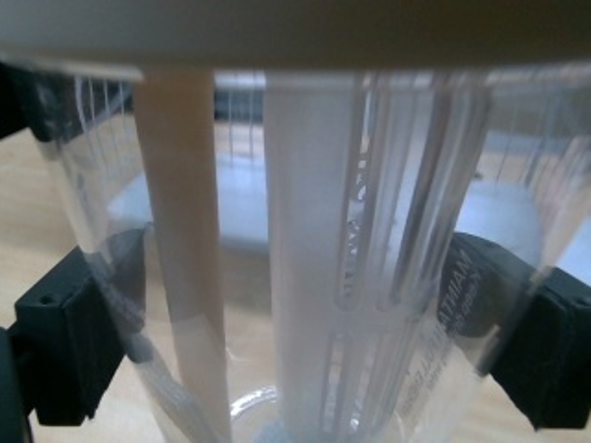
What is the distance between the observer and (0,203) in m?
0.349

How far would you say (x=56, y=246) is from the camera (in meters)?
0.297

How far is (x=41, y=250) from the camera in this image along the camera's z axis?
0.293 meters

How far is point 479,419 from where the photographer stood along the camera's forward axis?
0.642 feet

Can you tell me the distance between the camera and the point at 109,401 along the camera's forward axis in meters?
0.193

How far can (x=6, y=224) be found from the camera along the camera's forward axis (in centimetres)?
32.1

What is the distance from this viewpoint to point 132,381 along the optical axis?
7.93 inches

